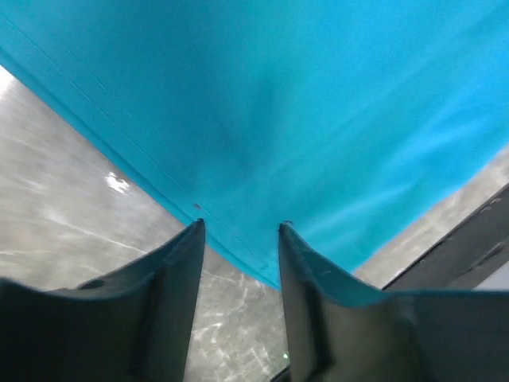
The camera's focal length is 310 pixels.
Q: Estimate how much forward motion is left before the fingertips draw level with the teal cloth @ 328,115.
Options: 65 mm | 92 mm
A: 65 mm
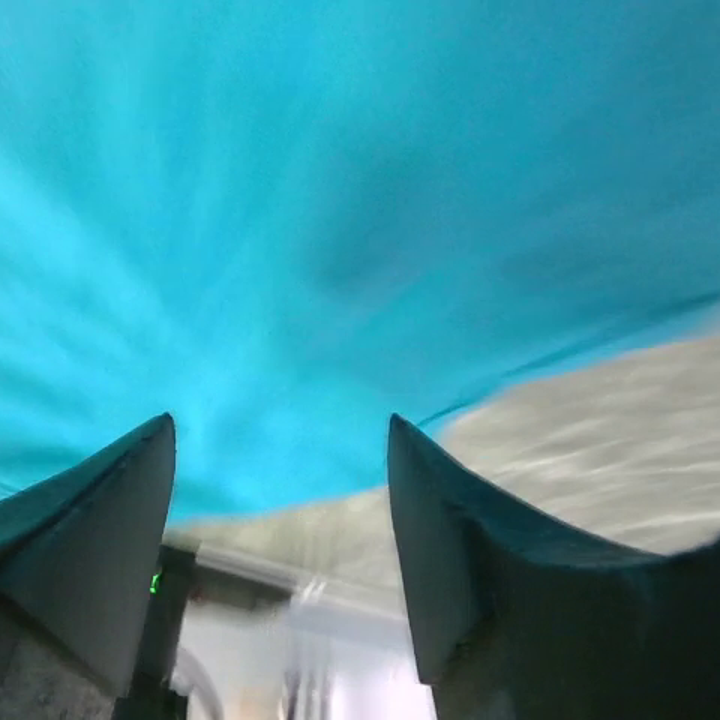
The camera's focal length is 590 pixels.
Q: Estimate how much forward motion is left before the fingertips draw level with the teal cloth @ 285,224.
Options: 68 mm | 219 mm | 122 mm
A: 68 mm
